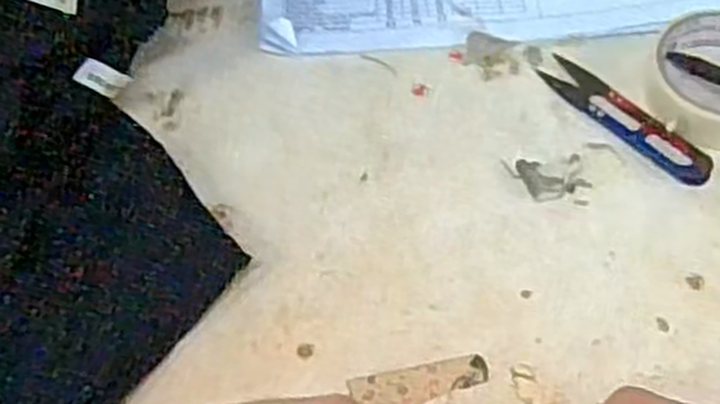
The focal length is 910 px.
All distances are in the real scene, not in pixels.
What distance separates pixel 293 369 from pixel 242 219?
90 mm

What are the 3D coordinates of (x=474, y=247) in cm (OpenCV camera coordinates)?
(5.9, 2.4, 46.3)

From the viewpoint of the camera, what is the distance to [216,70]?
0.545 meters

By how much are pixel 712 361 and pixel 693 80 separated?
17.6 cm

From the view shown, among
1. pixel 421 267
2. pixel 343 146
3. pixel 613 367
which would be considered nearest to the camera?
pixel 613 367

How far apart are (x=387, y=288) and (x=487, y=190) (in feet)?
0.260

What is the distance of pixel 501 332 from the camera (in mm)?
433

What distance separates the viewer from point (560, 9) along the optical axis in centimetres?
55.6

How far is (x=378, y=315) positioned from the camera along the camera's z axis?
44.4 cm

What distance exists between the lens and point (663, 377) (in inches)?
16.28

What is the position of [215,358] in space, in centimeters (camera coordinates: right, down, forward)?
(-6.8, 7.4, 43.7)

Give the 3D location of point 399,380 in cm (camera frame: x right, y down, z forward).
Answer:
(1.9, 8.3, 42.3)

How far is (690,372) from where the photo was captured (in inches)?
16.28

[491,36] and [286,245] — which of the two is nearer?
[286,245]

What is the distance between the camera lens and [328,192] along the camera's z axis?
0.489m

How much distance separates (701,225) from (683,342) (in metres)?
0.068

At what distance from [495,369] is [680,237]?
12.2 cm

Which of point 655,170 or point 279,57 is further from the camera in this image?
point 279,57

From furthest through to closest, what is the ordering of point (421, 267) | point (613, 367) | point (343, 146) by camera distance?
point (343, 146) > point (421, 267) > point (613, 367)

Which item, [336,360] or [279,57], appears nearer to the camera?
[336,360]

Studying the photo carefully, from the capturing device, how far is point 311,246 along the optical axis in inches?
18.47

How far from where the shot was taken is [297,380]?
426 mm

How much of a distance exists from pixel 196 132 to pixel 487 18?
0.615 feet
